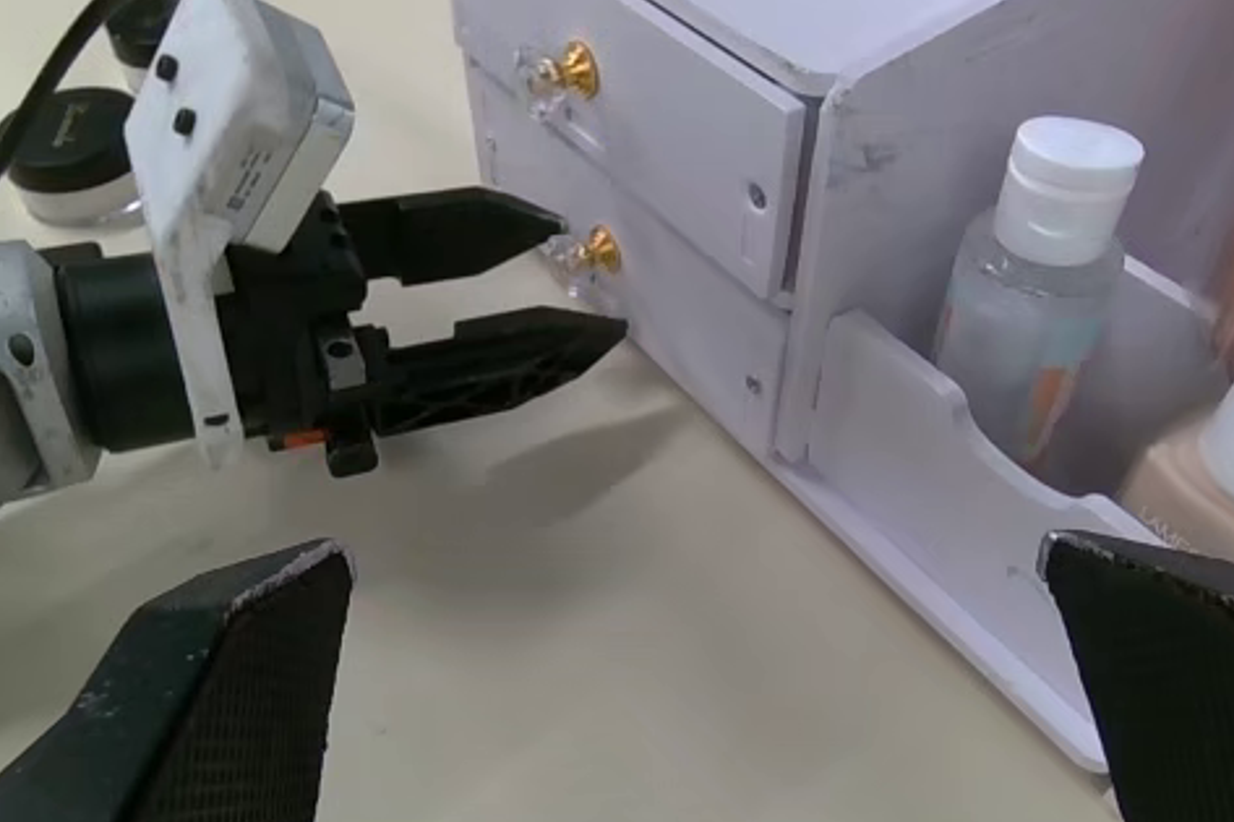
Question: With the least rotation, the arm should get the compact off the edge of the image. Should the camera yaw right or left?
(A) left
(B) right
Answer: B

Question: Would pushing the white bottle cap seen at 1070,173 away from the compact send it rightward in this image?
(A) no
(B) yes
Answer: B

